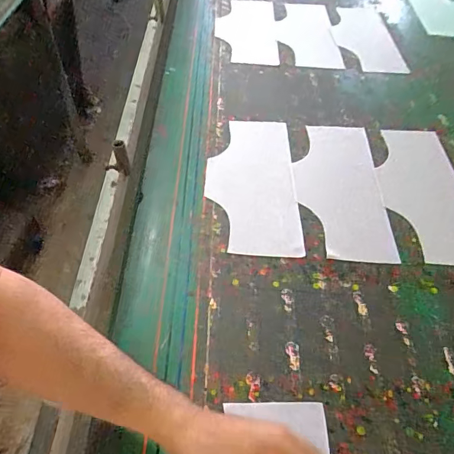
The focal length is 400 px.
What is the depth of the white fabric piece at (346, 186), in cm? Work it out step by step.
Edge pixels: (321, 126), (359, 262)
True span ≈ 24.4 cm
Apparent span = √((359 - 321)² + (262 - 126)²) = 141 px
Depth = focal length × true span / apparent span = 400 × 24.4 / 141 = 69.2 cm
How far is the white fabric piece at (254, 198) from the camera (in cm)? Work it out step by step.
Edge pixels: (239, 121), (259, 256)
True span ≈ 23.5 cm
Apparent span = √((259 - 239)² + (256 - 121)²) = 136 px
Depth = focal length × true span / apparent span = 400 × 23.5 / 136 = 69.1 cm
